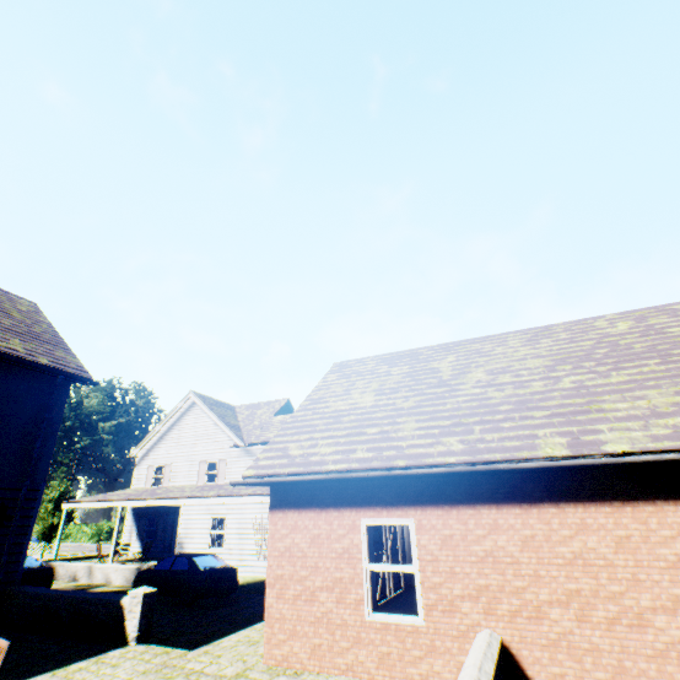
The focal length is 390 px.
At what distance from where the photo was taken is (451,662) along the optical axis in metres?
6.39

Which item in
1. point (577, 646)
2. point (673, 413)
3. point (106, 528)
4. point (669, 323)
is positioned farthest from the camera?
point (106, 528)

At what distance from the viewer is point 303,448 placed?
30.1ft

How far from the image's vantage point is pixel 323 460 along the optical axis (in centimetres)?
840

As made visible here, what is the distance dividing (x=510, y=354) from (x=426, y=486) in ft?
17.8

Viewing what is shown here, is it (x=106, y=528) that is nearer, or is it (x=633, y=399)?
(x=633, y=399)

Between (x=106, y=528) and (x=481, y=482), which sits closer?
(x=481, y=482)

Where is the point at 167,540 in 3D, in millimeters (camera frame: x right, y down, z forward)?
(-11797, 13728, 26727)

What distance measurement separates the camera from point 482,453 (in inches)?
282

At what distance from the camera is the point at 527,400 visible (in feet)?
27.9

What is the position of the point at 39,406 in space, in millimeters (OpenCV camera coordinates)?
(-9509, 2135, 12115)

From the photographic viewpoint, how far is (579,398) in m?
8.04

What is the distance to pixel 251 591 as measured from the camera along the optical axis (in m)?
17.0

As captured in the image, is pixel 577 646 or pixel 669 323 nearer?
pixel 577 646

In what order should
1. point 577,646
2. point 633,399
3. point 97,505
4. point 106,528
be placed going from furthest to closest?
1. point 106,528
2. point 97,505
3. point 633,399
4. point 577,646

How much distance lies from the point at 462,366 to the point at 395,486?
15.8ft

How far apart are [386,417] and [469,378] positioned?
2557 mm

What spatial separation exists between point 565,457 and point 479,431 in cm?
160

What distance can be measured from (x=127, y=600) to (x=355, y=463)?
6352 mm

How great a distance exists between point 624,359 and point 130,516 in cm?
3194

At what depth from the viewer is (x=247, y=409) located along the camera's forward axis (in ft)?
109

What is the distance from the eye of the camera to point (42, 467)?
469 inches

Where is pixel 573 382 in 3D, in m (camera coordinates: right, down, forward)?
(5.03, 0.92, 8.71)
